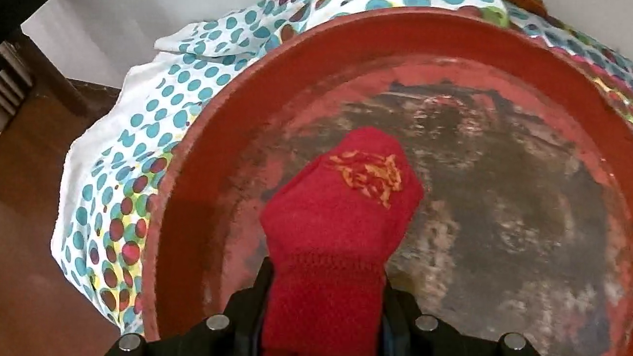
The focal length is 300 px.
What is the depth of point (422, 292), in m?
0.14
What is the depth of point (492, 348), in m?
0.07
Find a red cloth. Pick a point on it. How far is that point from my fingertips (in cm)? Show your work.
Where the fingertips would meet: pixel (320, 263), depth ≈ 13.1 cm
Red cloth: pixel (332, 228), depth ≈ 9.5 cm
Forward = object depth − fingertip depth = 9.5 − 13.1 = -3.6 cm
Right of the fingertips ≈ 0.4 cm
Down from the fingertips ≈ -2.1 cm
Straight-line distance = √(forward² + right² + down²) = √((-3.6)² + 0.4² + (-2.1)²) = 4.2 cm
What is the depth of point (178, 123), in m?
0.34
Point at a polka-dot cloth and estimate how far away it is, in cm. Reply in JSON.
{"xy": [116, 166], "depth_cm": 32.0}
